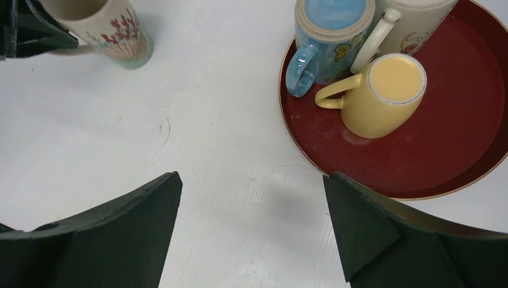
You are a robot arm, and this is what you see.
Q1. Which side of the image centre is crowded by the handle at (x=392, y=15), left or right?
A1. right

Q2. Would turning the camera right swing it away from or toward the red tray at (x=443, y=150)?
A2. toward

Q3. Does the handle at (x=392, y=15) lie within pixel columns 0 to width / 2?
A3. no

